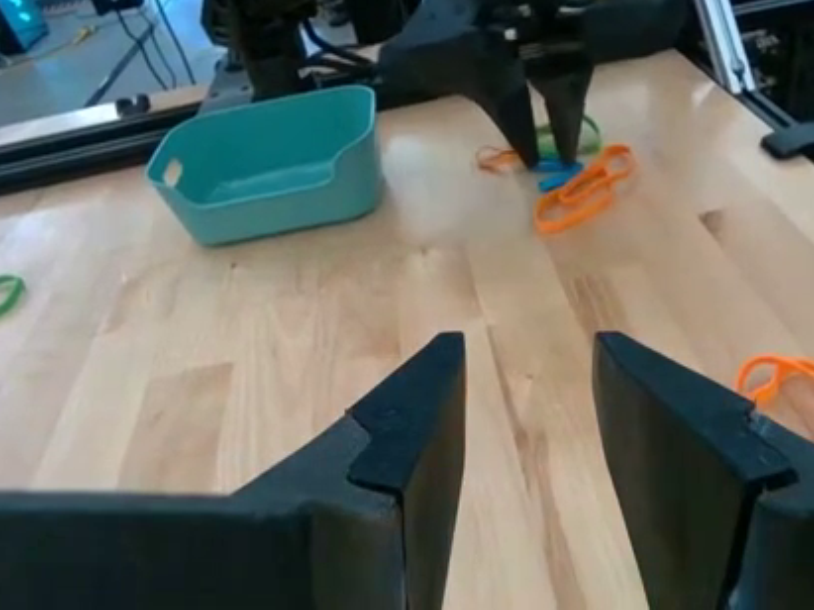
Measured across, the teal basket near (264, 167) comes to 0.14 m.
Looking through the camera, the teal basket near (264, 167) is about 0.50 m away.
